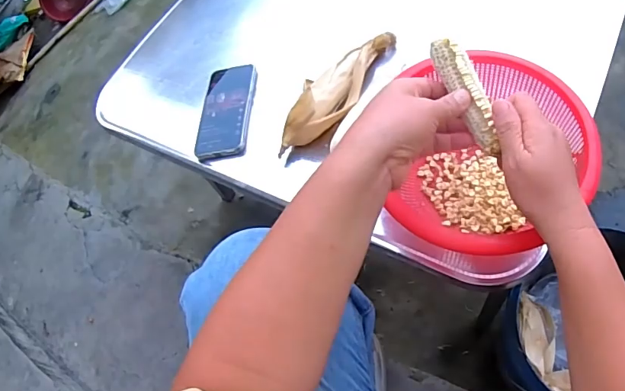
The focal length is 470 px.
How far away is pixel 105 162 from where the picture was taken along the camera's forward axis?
4.551 feet

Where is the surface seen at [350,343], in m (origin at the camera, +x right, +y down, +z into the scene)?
(0.032, 0.138, 0.425)

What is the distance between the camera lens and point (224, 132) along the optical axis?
646 mm

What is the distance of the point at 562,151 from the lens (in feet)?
1.17

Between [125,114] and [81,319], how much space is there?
1.570ft

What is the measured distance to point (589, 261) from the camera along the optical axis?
319 mm

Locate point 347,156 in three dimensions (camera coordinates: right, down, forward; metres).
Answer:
(0.026, -0.029, 0.348)

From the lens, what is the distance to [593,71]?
0.57 m

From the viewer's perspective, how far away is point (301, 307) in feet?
1.10

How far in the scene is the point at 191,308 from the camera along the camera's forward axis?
43.1 cm

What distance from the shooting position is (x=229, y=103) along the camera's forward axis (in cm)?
66.5

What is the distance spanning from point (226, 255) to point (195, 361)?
11.3 cm

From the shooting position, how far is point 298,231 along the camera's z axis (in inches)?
13.52

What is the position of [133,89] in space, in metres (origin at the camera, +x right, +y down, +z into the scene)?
(-0.321, -0.185, 0.765)
